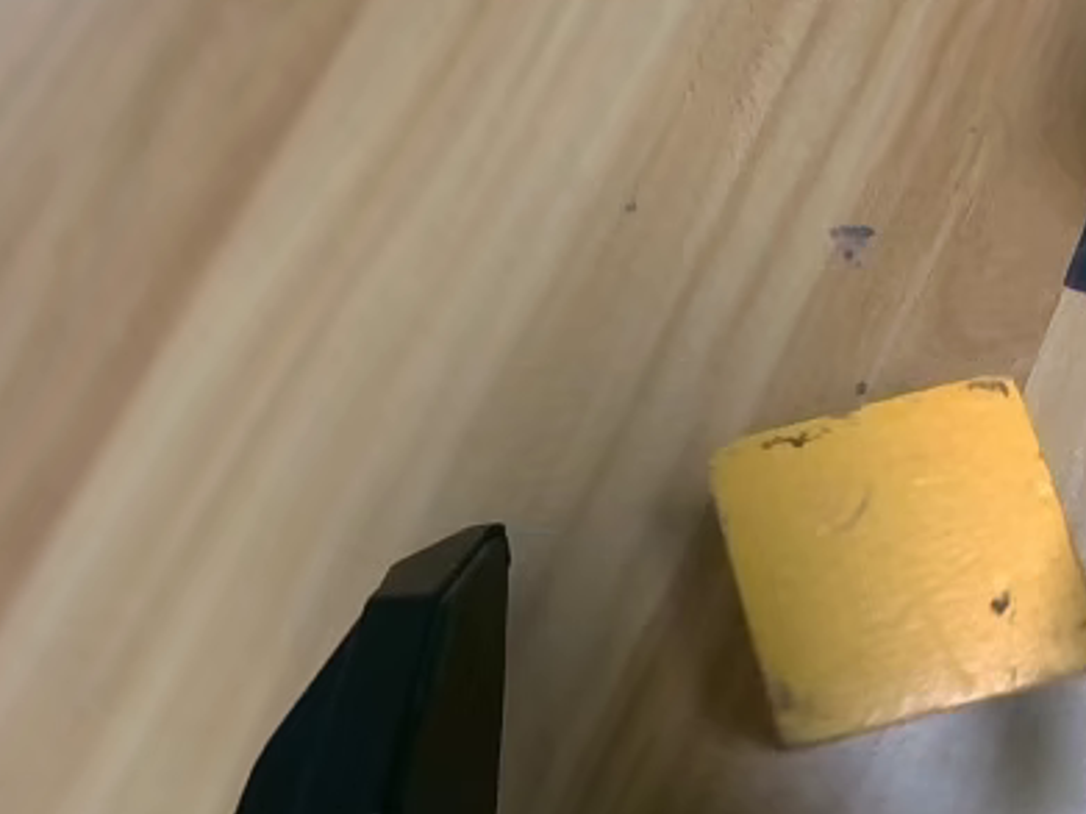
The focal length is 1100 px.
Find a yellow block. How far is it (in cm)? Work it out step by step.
Position in the image: (909, 573)
Edges: (741, 601), (1061, 515)
Size in the image = √((1061 - 741)² + (601 - 515)²) = 331 px
True size ≈ 3.9 cm
Depth = focal length · true size / size in the image = 1100 · 3.9 / 331 = 13.0 cm
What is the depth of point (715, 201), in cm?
18.8
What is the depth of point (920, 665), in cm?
12.7
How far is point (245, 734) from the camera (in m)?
0.166
